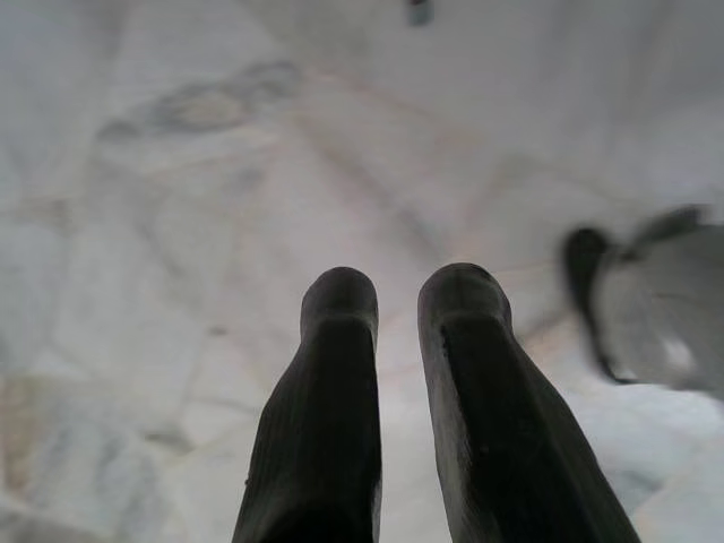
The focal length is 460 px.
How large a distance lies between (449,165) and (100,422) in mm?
767

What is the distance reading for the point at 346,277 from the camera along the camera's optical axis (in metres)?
0.10

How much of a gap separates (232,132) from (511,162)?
0.40m

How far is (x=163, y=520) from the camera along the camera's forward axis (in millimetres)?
837

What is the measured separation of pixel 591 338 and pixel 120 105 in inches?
31.85

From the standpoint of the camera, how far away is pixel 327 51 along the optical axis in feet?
2.02

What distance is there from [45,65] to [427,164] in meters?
0.73

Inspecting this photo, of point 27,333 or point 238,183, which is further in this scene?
point 27,333

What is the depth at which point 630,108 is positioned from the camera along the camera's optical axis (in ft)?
1.71

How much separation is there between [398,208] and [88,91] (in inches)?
23.83

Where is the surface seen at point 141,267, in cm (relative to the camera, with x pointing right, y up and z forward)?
(-37.8, 0.5, 78.3)

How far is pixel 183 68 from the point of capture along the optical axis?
0.73 m

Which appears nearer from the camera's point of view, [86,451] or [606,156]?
[606,156]

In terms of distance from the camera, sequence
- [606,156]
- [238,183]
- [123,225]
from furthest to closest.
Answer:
[123,225] > [238,183] > [606,156]

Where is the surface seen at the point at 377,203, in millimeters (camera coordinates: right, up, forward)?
(15, 90, 620)

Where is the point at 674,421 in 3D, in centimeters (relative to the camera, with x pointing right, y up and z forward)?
(37.0, -18.1, 55.7)

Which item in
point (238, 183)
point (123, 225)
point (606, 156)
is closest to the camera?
point (606, 156)

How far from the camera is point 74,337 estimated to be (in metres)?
0.84

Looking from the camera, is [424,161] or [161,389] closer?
[424,161]

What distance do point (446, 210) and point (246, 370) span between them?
0.40m

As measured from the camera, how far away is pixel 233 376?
0.74 meters

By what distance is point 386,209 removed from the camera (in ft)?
2.03

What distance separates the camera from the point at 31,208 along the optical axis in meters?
0.84
